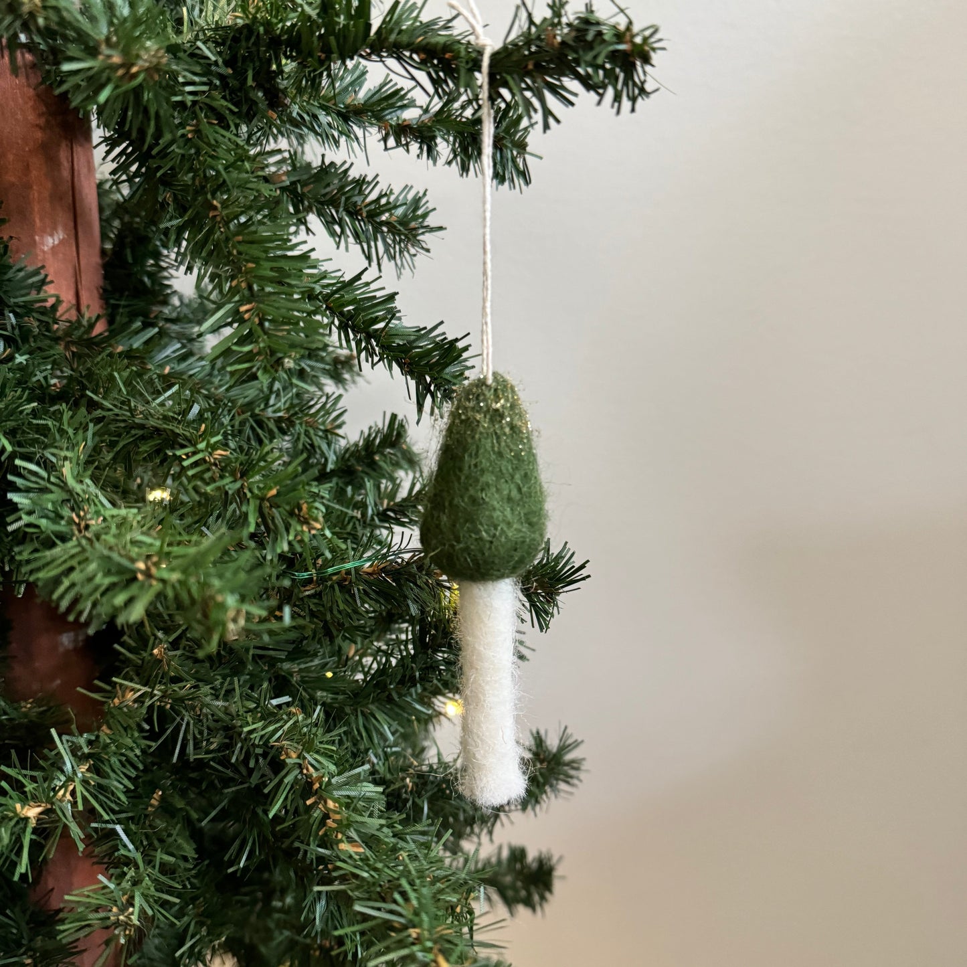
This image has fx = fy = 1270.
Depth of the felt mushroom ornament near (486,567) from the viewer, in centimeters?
30.8 cm.
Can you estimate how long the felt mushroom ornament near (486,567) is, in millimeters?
105 mm.
